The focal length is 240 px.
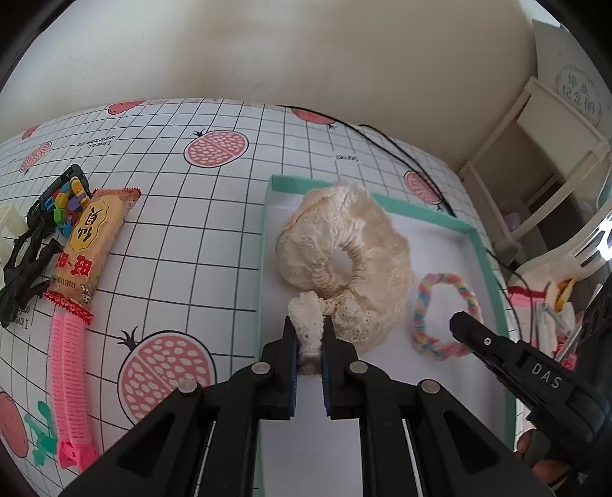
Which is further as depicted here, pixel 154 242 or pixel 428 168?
pixel 428 168

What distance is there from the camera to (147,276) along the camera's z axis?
133 millimetres

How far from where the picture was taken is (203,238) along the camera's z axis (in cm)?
15.8

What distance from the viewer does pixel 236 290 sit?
147 mm

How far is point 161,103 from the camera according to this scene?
22.7 centimetres

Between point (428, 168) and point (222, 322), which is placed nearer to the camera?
point (222, 322)

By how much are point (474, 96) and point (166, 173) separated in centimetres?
51.1

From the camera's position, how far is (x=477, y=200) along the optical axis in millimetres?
372

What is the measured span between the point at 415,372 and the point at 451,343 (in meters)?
0.03

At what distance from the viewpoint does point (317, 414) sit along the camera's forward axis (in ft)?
0.39

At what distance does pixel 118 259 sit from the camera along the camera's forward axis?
0.13m

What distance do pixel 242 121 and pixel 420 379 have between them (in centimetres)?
32.1

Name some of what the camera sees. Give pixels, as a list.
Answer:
- yellow-and-red snack packet (90,245)
- cream lace fabric scrunchie (344,264)
- pink ribbed hair clip (69,382)

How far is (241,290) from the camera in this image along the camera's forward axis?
149 millimetres

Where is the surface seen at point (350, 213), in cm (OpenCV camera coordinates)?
(2.6, -2.9, 13.3)

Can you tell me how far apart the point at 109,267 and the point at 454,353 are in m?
0.26

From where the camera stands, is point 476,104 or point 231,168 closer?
point 231,168

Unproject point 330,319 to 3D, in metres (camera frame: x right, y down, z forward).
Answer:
(0.013, 0.029, 0.117)
